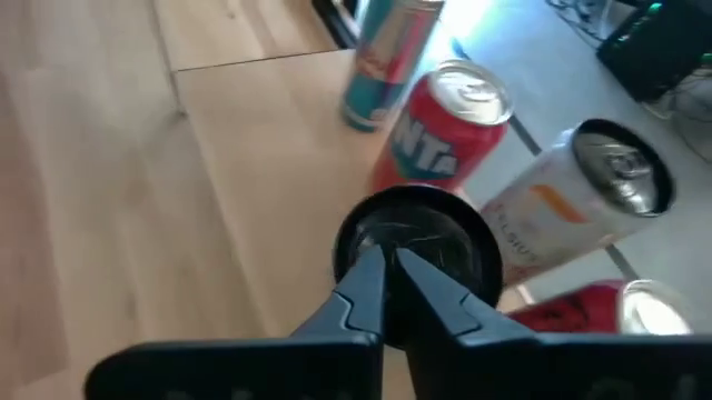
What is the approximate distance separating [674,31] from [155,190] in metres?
2.60

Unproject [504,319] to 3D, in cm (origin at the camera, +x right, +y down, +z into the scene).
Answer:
(2.5, 2.1, 6.4)

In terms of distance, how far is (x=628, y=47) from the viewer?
6.902 ft

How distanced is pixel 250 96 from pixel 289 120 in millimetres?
40

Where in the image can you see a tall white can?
(573,206)

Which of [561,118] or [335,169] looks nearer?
[335,169]

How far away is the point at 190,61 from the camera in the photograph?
364 mm

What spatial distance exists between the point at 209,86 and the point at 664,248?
2001mm

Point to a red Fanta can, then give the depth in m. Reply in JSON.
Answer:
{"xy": [438, 140], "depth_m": 0.214}

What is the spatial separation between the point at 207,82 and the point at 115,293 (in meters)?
0.18

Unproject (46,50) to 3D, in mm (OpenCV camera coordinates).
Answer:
(-290, -138, 327)

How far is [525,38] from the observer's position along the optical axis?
6.897 feet

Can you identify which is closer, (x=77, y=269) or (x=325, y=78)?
(x=77, y=269)

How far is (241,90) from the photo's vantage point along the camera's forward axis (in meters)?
0.31

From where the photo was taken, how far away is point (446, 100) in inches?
7.74

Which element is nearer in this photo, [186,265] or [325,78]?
[186,265]

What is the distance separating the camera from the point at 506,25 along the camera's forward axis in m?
2.11

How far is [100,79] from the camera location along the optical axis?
1.080 feet

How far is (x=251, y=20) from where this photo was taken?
41.5 cm
